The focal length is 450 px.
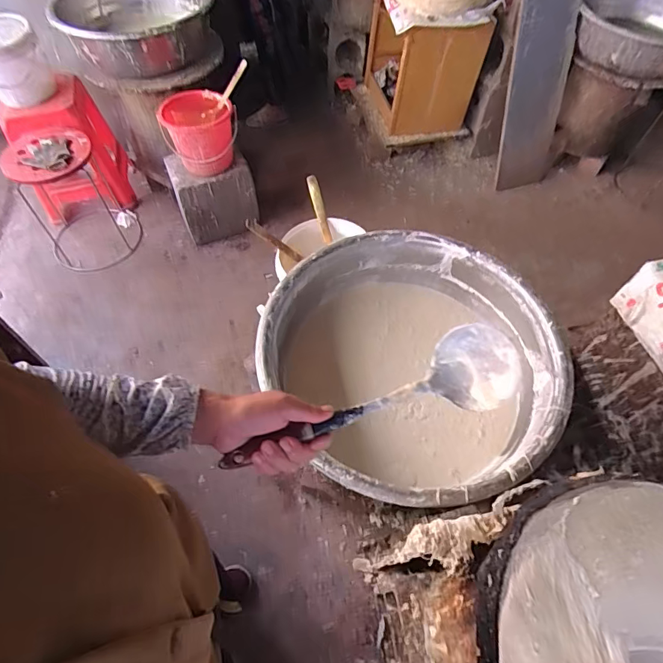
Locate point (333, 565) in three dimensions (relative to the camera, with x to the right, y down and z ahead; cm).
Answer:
(0.4, 66.0, 125.9)

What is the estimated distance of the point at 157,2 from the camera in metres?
1.71

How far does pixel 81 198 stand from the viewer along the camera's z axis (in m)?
1.79

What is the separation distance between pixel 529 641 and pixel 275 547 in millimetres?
970

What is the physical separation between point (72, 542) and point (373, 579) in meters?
1.18

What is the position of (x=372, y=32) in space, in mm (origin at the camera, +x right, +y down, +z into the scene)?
(206, -1494, 2230)

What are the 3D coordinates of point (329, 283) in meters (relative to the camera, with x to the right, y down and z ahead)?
(-0.005, -0.109, 1.008)

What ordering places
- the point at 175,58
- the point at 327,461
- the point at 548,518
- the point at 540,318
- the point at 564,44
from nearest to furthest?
the point at 548,518 → the point at 327,461 → the point at 540,318 → the point at 175,58 → the point at 564,44

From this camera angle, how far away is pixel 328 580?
1.24 metres

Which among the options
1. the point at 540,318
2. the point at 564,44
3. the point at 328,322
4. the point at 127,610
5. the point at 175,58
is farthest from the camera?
the point at 564,44

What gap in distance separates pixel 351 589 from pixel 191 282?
1233 millimetres

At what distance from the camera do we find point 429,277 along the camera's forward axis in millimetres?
1070

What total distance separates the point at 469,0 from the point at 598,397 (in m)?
1.59

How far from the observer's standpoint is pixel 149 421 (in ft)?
1.42

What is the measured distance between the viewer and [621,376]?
1.20m

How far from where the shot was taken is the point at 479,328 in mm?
495

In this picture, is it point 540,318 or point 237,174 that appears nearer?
point 540,318

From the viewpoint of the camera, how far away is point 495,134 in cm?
225.1

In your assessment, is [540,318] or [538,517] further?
[540,318]

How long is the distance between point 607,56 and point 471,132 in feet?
1.97

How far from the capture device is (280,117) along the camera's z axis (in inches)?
91.68

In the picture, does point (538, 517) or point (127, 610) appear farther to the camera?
point (538, 517)

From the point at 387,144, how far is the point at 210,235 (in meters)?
0.98
